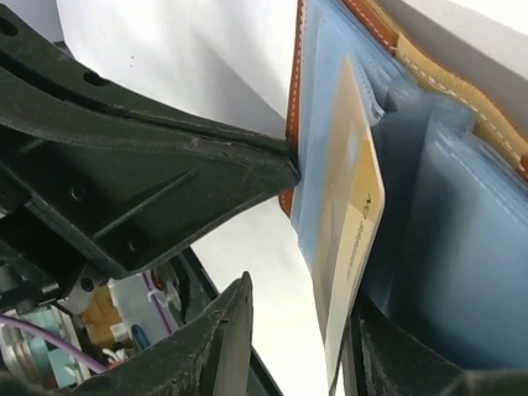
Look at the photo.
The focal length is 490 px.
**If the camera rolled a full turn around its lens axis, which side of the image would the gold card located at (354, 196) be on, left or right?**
Right

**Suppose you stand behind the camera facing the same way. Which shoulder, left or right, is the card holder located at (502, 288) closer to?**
Right

